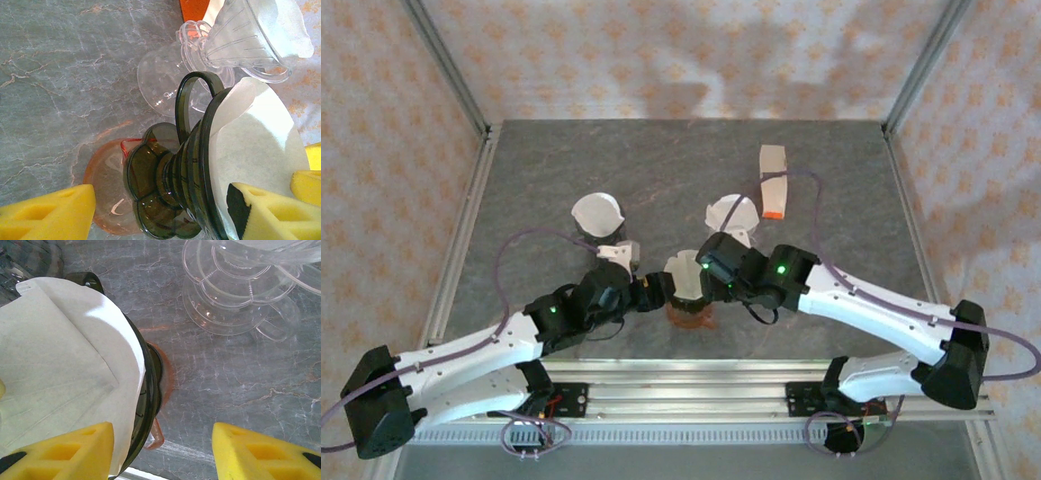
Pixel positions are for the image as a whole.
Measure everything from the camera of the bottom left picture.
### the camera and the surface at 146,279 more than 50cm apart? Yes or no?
No

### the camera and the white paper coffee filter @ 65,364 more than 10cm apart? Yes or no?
Yes

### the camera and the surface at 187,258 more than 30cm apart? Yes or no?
No

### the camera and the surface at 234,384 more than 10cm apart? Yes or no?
Yes

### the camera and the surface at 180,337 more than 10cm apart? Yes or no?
Yes

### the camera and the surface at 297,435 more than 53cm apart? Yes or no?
No

